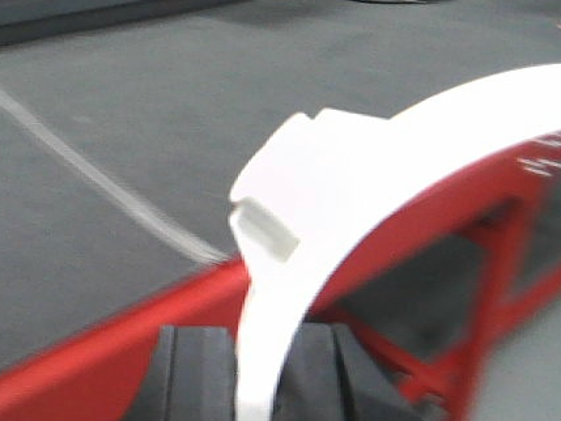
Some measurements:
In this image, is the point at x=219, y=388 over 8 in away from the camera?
Nope
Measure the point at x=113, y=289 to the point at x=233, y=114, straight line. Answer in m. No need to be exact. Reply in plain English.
Taking depth into account, the point at x=113, y=289 and the point at x=233, y=114 are 0.46 m apart.
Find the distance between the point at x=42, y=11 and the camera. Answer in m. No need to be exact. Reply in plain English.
From the lens, the point at x=42, y=11 is about 1.32 m away.
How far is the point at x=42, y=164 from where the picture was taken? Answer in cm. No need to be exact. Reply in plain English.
The point at x=42, y=164 lies at roughly 88 cm from the camera.
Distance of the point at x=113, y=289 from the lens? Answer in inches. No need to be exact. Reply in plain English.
The point at x=113, y=289 has a depth from the camera of 25 in.
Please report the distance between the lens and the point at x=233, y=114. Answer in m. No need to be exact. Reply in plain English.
Measured from the camera, the point at x=233, y=114 is 1.03 m away.
